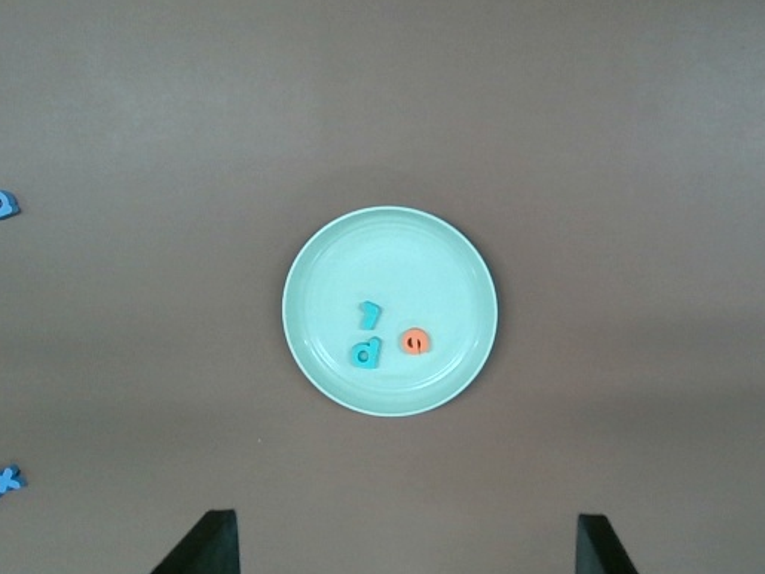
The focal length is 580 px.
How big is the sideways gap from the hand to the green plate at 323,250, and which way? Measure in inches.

left 4.1

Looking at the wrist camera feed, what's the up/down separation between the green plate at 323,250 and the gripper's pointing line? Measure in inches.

up 3.1

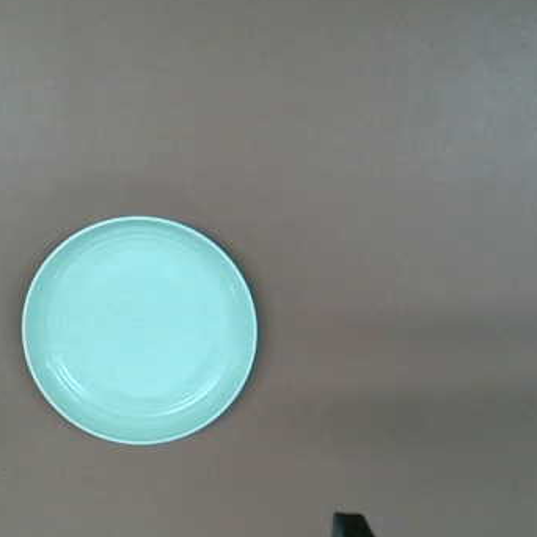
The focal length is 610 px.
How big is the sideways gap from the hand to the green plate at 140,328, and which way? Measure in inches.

left 1.4

